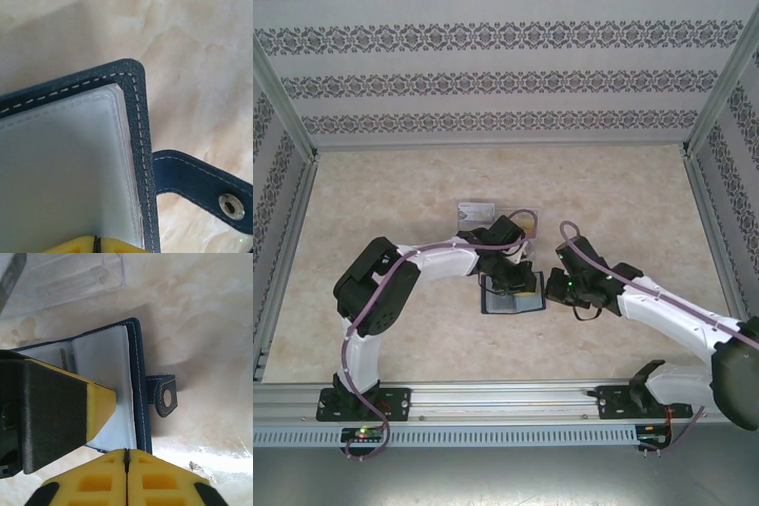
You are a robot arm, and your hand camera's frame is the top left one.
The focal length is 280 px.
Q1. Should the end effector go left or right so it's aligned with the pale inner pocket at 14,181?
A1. left

